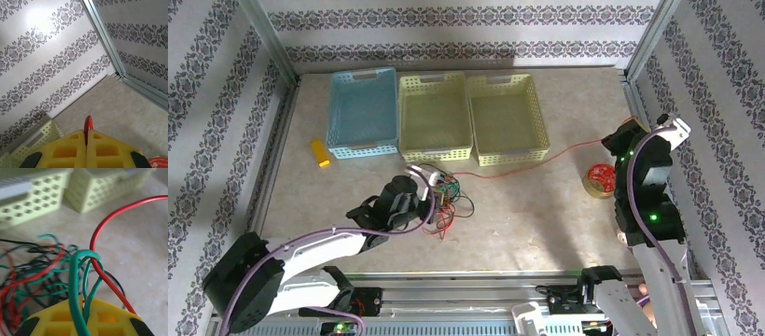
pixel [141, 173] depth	0.26m
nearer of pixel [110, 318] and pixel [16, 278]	pixel [110, 318]
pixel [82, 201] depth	0.23m
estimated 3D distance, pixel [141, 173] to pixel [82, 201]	0.14m
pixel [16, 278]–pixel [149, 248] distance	0.22m
